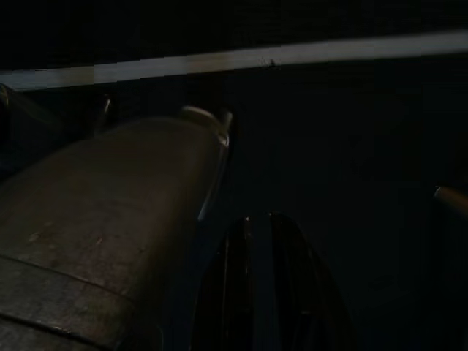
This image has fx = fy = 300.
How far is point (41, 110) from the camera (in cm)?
33.7
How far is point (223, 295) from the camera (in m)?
0.070
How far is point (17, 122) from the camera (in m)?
0.296
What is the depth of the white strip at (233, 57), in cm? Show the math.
Actual size ≈ 3.3 cm
Endpoints: (233, 50), (235, 68)
Apparent size = √((235 − 233)² + (68 − 50)²) = 18 px
Distance = focal length × actual size / apparent size = 300 × 3.3 / 18 = 55.0 cm
